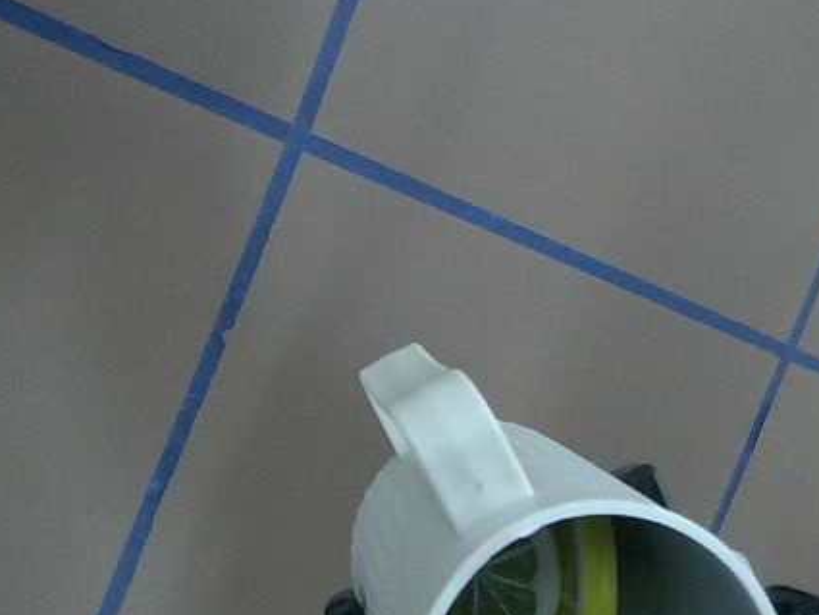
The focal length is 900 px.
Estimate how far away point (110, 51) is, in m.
0.395
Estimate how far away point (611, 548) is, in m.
0.214
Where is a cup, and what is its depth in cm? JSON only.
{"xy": [476, 481], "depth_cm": 18.2}
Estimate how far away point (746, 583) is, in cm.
19.3
